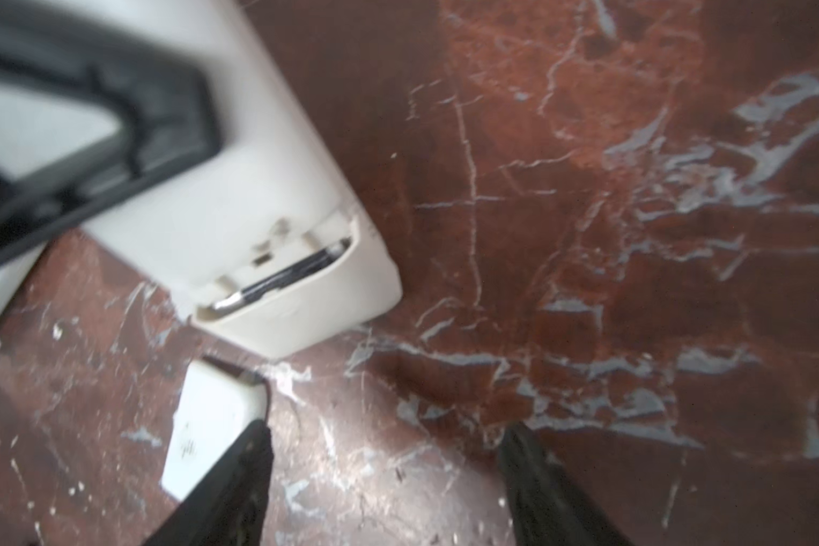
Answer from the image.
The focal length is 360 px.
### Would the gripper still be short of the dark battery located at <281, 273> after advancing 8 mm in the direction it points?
Yes.

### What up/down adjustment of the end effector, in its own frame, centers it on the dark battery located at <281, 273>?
Up by 35 mm.

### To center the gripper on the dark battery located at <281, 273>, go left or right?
left

